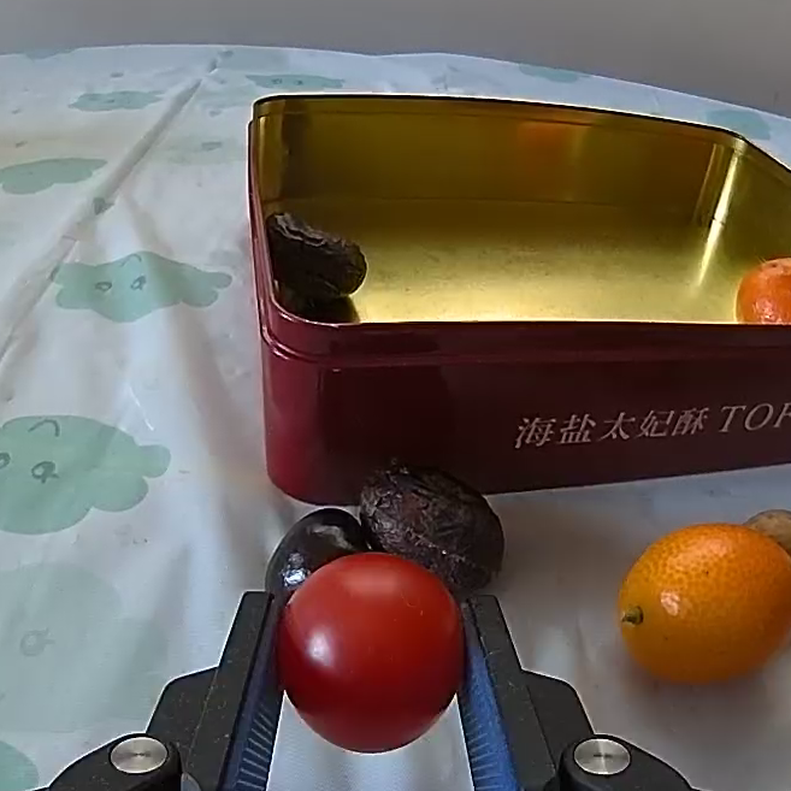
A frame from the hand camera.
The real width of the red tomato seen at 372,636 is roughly 3 centimetres.
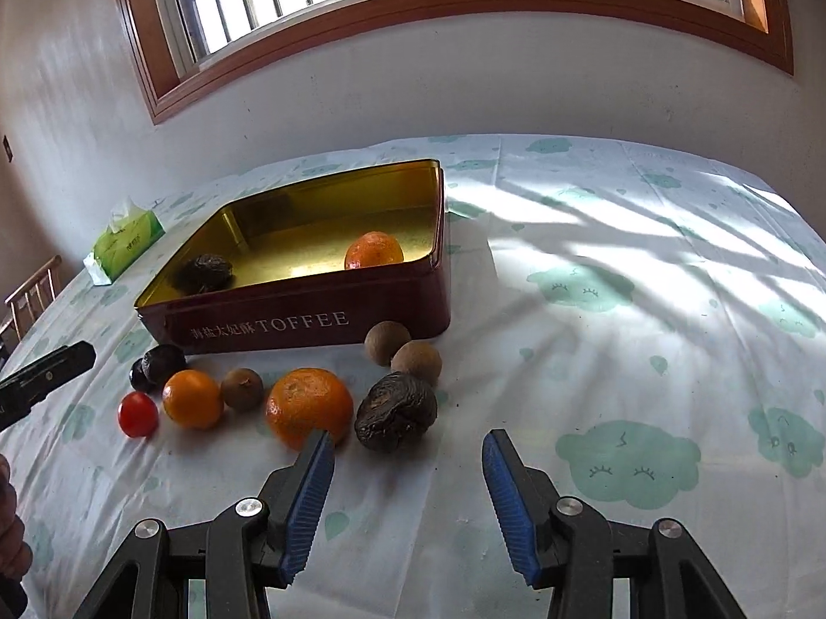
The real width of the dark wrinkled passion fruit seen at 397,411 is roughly 4 centimetres.
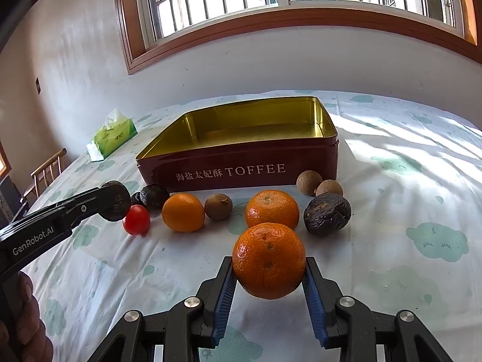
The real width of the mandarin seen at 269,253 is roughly 4 centimetres.
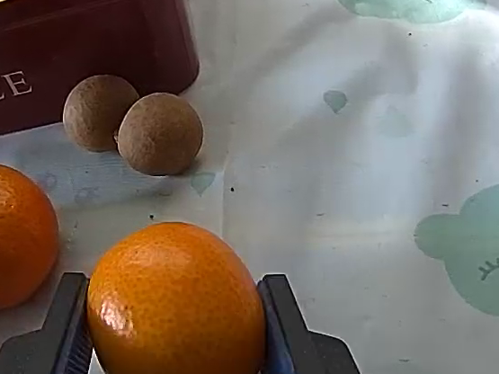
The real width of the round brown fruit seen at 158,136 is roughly 2 centimetres.
